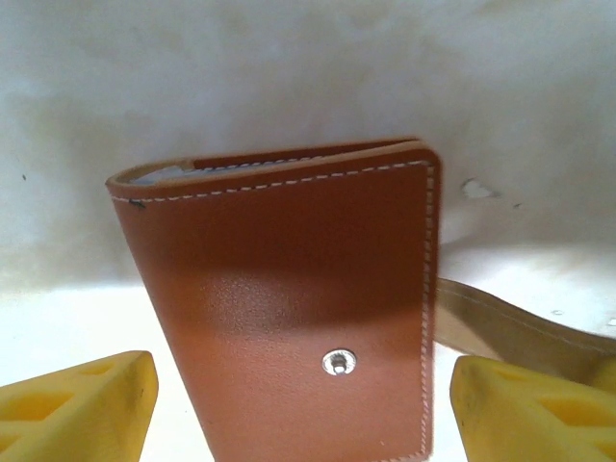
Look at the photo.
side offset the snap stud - 9 millimetres right.
